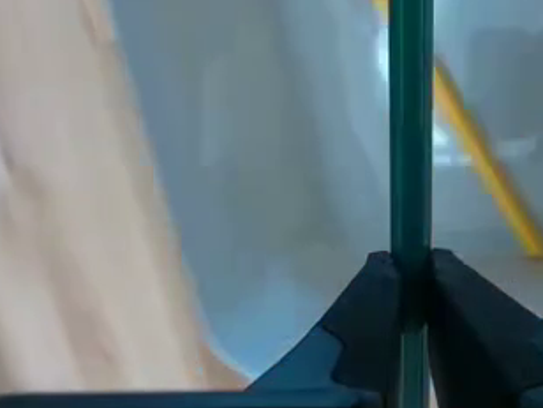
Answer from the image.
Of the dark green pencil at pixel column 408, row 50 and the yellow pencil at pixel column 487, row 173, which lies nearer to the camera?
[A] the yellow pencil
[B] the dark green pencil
[B] the dark green pencil
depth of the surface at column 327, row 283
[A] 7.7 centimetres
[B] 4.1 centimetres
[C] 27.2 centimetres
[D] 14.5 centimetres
[C] 27.2 centimetres
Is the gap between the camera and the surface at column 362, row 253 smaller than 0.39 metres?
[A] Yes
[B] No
[A] Yes
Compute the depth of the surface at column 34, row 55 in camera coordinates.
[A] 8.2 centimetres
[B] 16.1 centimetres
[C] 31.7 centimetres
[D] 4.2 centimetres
[C] 31.7 centimetres
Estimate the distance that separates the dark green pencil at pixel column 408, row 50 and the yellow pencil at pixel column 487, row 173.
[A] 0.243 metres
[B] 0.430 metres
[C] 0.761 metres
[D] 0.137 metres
[D] 0.137 metres
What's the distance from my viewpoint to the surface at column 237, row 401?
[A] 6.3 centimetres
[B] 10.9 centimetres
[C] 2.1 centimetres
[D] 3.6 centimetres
[D] 3.6 centimetres
